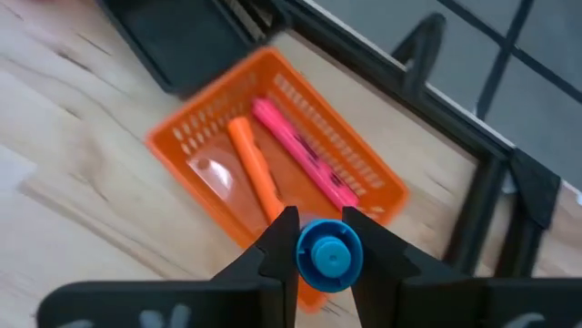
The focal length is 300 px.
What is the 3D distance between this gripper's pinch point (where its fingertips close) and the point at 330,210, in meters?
0.149

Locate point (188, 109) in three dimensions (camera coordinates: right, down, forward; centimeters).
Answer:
(-6.7, -3.6, 19.2)

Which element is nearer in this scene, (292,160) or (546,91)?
(292,160)

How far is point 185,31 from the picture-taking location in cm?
26.3

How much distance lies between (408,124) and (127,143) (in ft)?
0.844

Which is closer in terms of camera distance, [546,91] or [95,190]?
[95,190]

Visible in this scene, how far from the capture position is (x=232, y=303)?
0.036 meters

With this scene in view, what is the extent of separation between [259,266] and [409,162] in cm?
25.6

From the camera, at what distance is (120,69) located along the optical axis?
245 mm

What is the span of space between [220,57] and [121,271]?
190 millimetres

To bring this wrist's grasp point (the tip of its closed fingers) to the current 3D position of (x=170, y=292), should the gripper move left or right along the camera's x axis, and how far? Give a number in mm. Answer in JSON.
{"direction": "left", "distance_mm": 25}

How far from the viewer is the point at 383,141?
0.286 metres

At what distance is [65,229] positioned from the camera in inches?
8.23

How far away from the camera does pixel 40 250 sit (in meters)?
0.203

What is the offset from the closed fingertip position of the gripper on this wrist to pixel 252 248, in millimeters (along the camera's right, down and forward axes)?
(-20, 2, -36)

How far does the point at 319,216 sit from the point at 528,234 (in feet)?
0.675

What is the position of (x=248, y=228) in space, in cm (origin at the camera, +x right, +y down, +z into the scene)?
(-3.5, 5.0, 23.7)

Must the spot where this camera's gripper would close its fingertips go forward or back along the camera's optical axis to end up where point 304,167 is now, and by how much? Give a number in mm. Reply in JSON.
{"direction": "forward", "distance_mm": 138}

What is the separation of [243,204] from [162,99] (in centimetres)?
11.1

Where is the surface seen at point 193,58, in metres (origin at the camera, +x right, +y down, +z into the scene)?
(-0.087, -0.094, 0.259)

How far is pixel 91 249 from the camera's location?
0.210 meters

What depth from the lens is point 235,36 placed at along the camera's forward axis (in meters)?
0.273

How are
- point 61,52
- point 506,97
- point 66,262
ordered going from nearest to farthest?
1. point 66,262
2. point 61,52
3. point 506,97

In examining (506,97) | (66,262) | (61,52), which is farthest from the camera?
(506,97)

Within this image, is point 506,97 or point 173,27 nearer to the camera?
point 173,27

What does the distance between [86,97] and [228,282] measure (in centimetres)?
26.1

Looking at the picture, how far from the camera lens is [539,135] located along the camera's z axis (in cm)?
151.2
